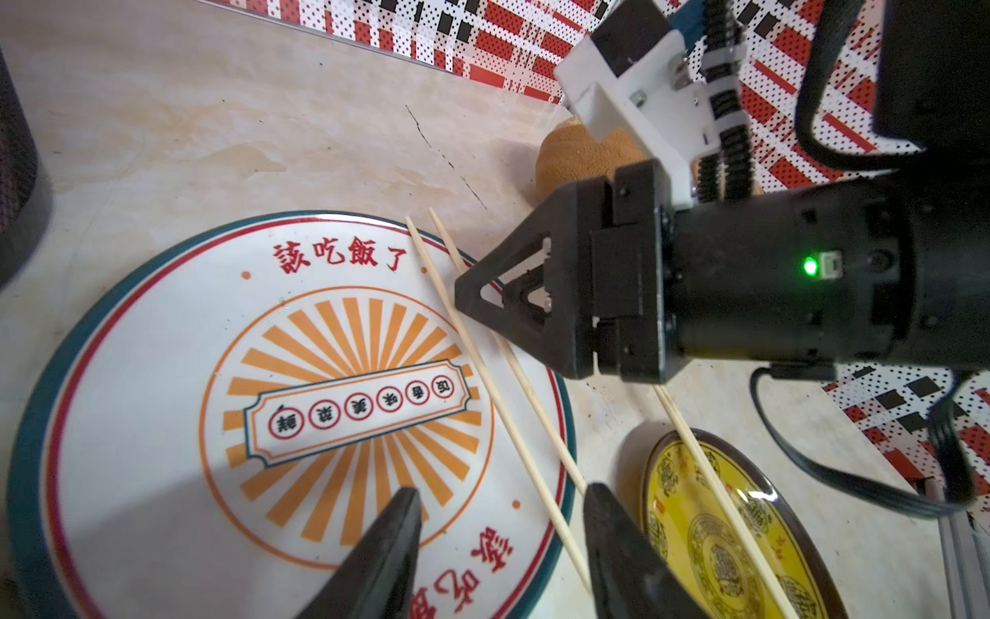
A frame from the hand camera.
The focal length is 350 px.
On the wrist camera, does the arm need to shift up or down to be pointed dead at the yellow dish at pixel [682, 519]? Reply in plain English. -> Down in the wrist-cam view.
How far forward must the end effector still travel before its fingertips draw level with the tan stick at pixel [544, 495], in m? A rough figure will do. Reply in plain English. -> 0.04 m forward.
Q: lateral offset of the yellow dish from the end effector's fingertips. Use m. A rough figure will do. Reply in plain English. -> Best guess: 0.11 m right.
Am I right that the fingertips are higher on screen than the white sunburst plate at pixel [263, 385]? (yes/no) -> No.
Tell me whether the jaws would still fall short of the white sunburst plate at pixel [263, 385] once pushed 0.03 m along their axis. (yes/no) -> Yes
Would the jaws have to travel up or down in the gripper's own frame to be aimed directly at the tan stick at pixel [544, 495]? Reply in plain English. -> Move down.
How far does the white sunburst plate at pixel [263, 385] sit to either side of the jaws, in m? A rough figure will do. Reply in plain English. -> About 0.10 m left, I think.
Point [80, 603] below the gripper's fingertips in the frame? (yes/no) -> Yes.
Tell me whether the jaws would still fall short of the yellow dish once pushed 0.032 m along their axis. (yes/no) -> Yes
